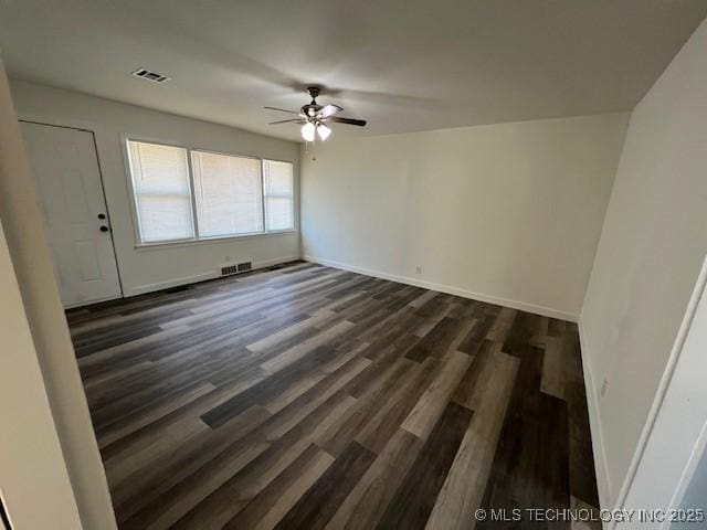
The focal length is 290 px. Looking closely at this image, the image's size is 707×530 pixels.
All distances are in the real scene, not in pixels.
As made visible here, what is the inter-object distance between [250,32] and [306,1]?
53cm

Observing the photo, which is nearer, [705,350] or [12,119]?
[12,119]

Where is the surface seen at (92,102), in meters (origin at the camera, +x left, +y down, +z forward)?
(3.01, -1.88, 3.29)

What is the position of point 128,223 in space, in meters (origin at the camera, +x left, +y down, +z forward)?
(2.97, -0.55, 3.77)

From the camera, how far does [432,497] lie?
147 cm

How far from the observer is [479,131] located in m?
3.85

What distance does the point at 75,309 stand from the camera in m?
3.42

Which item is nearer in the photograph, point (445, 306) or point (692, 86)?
point (692, 86)

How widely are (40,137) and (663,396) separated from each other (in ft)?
17.4

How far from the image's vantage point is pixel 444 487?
59.7 inches

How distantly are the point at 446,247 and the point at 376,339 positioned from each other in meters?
2.13

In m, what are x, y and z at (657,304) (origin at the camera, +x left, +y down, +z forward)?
(-1.44, 0.19, 1.35)

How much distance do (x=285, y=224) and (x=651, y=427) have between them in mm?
5658

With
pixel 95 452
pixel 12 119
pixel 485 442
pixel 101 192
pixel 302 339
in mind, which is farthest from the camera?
pixel 101 192

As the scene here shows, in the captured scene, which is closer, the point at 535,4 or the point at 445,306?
the point at 535,4

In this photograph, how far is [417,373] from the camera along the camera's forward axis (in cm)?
244

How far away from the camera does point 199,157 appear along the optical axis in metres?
4.33

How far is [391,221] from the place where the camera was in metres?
4.89

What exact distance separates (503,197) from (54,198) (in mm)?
5393

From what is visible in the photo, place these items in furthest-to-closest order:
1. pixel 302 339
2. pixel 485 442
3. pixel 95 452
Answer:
pixel 302 339 → pixel 485 442 → pixel 95 452

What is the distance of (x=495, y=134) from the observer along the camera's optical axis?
12.3ft

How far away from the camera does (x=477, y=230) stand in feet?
13.4

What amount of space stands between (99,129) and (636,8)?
4.87 meters
